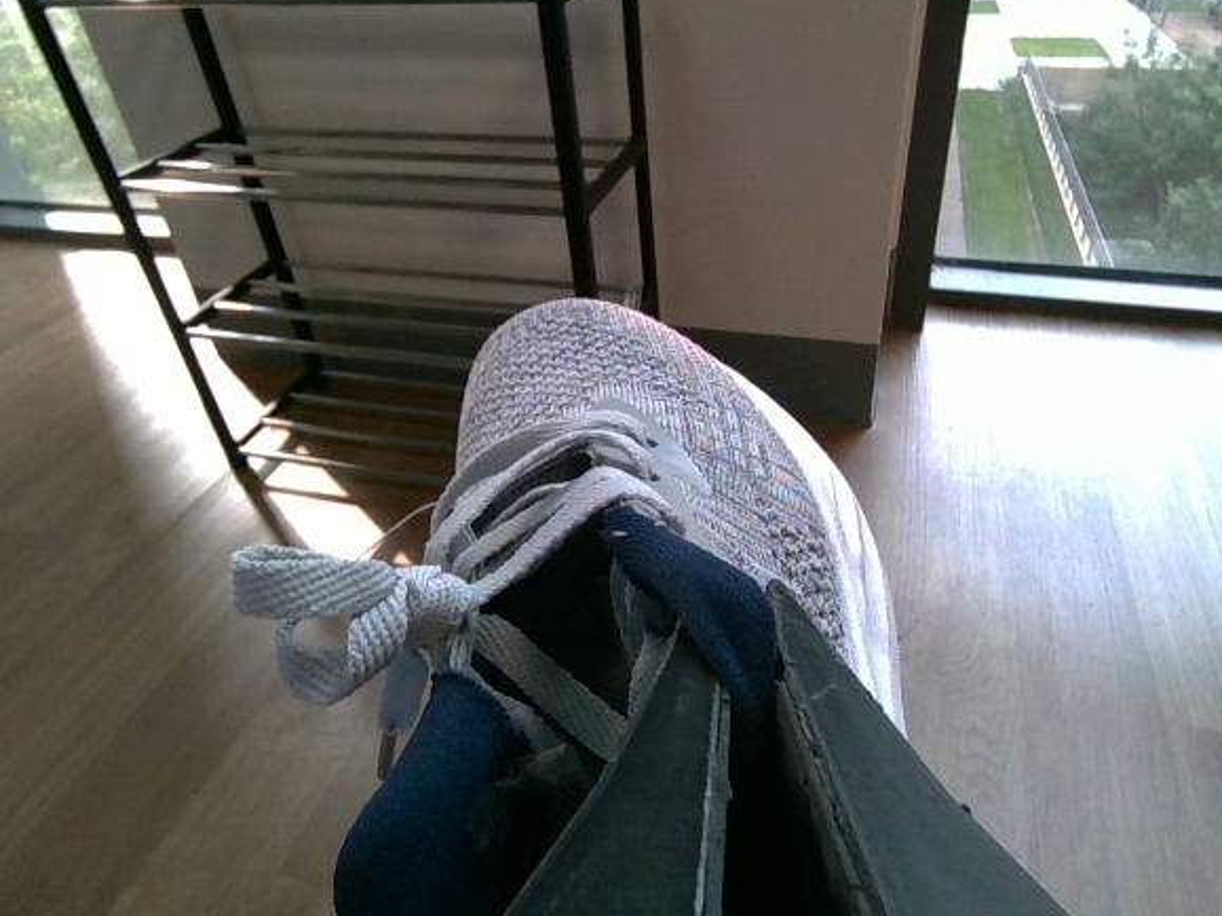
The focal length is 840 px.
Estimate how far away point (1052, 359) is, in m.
1.173
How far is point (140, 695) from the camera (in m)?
0.776
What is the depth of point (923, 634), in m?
0.789
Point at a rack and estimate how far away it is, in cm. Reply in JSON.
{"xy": [345, 387], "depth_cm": 111.9}
